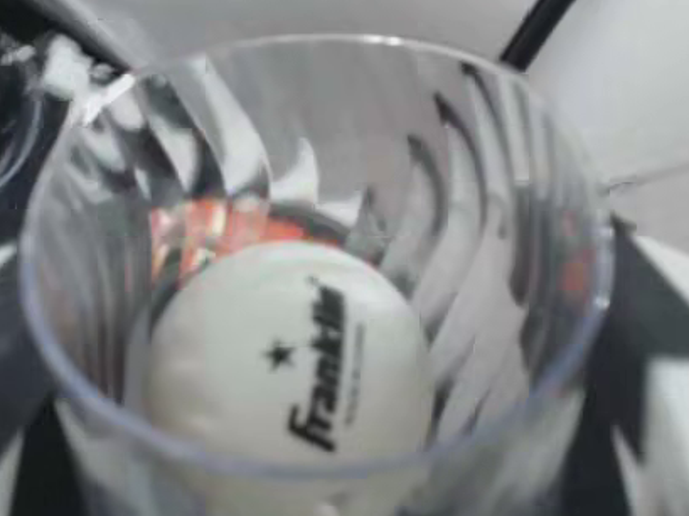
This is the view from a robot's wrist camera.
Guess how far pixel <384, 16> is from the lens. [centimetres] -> 97.3
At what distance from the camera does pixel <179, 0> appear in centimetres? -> 100.8
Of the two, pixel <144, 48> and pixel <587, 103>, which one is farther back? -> pixel <144, 48>
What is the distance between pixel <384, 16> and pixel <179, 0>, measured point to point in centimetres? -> 19.8
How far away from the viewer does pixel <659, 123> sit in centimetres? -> 84.8
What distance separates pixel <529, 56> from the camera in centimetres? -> 89.7
